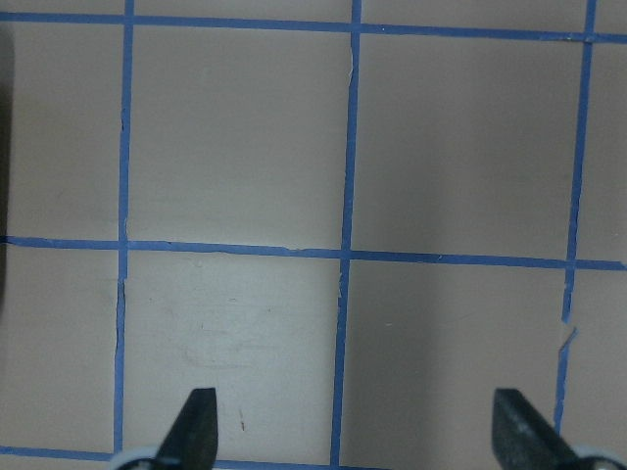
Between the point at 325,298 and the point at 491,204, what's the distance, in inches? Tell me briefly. roughly 8.0 inches
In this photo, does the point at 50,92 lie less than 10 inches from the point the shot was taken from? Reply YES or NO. NO
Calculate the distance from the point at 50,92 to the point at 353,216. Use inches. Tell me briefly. Roughly 13.7 inches.
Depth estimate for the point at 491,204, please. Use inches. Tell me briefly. Depth: 19.0 inches.
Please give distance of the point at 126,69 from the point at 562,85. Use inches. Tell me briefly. Straight line: 18.1 inches.
